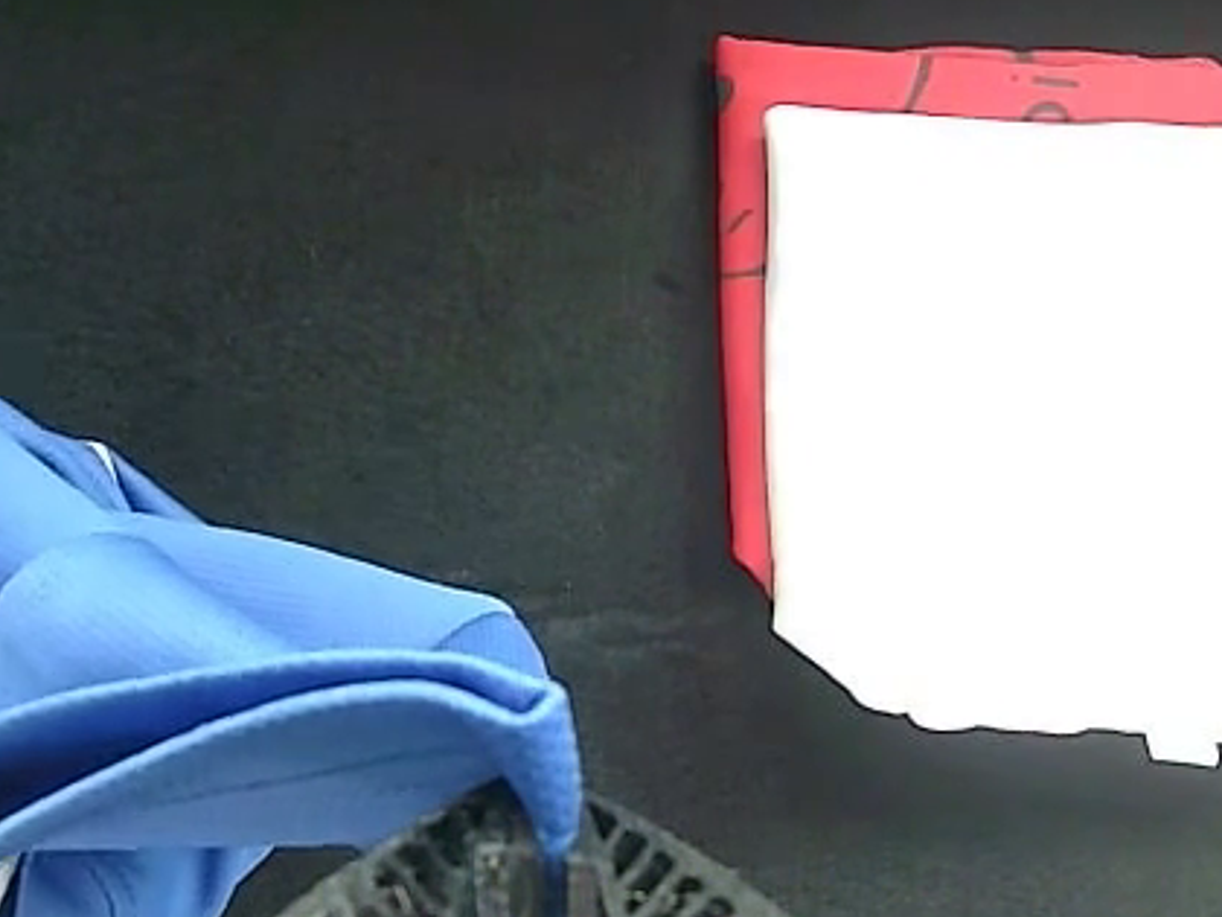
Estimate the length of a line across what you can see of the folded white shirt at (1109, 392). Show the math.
Actual size: about 16.6 cm
Edges: (1096, 732), (1123, 57)
Size in the image = sqrt((1123 - 1096)^2 + (732 - 57)^2) = 676 px
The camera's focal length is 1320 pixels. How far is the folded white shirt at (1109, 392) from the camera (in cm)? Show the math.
Distance = focal length * actual size / size in the image = 1320 * 16.6 / 676 = 32.4 cm
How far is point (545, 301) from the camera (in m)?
0.32
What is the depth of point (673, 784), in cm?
31.8
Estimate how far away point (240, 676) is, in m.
0.13
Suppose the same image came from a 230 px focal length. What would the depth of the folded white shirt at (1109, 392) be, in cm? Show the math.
Distance = focal length * actual size / size in the image = 230 * 16.6 / 676 = 5.6 cm
